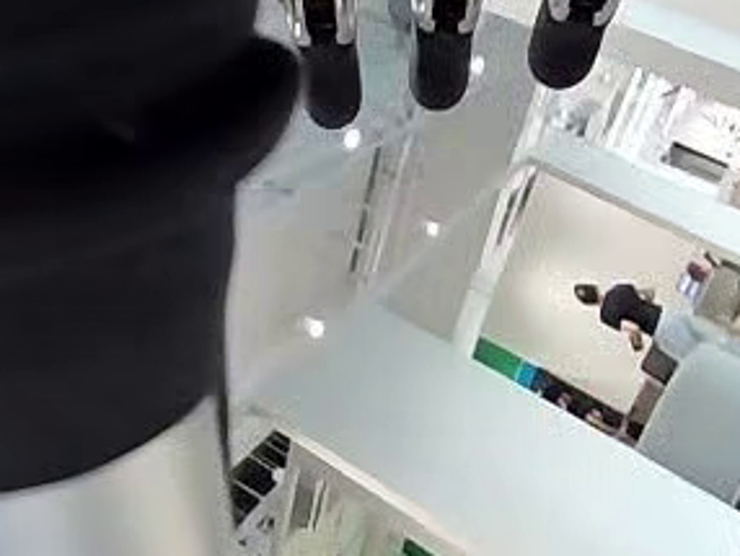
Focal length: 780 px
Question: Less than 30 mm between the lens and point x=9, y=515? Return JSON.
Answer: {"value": false}

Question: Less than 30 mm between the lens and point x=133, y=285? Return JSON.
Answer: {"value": false}

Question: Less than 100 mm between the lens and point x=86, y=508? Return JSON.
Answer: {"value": true}

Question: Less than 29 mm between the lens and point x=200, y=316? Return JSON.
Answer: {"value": false}

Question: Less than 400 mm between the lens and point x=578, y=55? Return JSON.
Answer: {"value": true}

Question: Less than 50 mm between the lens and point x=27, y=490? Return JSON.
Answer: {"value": false}

